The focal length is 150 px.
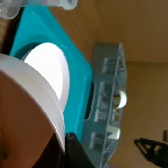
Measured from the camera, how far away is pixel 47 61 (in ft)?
1.016

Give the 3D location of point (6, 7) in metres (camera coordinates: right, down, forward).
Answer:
(-0.108, -0.107, 0.200)

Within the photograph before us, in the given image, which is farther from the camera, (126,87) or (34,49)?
(126,87)

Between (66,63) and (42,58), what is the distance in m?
0.079

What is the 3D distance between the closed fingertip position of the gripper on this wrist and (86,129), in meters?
0.488

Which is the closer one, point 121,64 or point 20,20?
point 20,20

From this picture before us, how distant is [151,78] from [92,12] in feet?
2.371

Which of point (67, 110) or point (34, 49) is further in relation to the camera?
point (67, 110)

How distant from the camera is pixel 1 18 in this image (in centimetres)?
20.1

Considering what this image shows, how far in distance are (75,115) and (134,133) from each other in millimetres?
712

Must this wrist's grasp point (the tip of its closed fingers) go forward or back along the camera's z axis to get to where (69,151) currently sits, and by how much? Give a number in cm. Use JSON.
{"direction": "back", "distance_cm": 2.8}

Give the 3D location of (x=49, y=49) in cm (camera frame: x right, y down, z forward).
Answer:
(-7.0, -7.0, 29.9)

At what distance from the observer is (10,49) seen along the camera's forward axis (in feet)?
0.710

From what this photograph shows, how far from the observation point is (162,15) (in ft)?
2.035

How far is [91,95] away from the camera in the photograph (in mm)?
585

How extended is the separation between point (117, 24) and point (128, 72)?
510mm

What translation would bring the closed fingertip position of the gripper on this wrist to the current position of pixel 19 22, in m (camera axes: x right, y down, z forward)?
(-0.084, -0.128, 0.125)

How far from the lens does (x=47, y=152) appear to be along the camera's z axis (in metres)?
0.064

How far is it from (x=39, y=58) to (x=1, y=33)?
3.44 inches

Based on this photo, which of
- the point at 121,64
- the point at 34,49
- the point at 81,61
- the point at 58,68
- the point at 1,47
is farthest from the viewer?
the point at 121,64

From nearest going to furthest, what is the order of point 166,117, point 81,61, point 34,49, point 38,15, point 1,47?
point 1,47
point 34,49
point 38,15
point 81,61
point 166,117

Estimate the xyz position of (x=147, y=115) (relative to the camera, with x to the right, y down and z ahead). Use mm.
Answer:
(421, 214, 1071)

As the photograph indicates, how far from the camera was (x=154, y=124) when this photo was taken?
1052 mm

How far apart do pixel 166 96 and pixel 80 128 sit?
0.744 metres

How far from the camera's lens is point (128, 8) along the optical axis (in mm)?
601

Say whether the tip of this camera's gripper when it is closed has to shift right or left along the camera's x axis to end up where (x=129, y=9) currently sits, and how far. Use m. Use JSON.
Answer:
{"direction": "right", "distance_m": 0.187}

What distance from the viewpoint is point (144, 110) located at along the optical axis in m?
1.081
